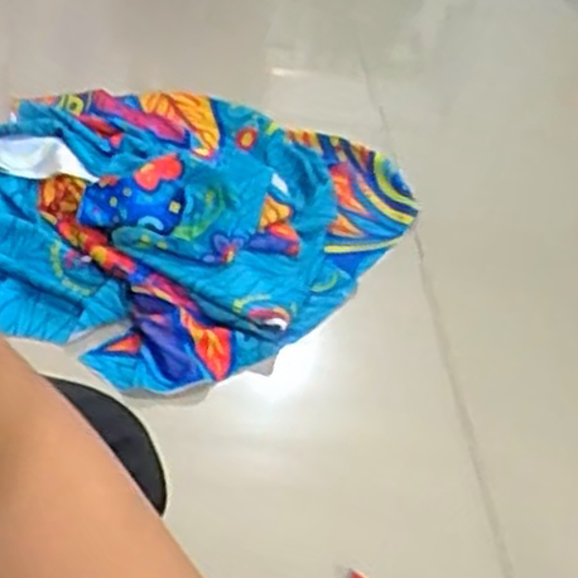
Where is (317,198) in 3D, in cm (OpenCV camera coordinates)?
(2.3, -8.0, 82.4)

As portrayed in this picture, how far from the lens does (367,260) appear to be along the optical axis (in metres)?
0.800

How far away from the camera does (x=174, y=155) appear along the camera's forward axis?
788 millimetres

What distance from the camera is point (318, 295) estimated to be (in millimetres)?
743

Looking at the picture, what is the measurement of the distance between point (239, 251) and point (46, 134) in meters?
0.210

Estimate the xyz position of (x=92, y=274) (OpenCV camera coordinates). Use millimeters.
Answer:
(-154, -11, 699)

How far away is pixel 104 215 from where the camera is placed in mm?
720

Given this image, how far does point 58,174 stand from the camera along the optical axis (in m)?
0.752

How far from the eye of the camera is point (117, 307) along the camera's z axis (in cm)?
67.4

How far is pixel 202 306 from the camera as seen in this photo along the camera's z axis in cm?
68.4

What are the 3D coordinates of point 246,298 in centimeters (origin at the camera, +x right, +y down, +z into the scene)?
(-3.3, 0.7, 69.1)

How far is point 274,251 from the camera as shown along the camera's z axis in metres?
0.771

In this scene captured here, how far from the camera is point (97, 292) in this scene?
67.8 cm
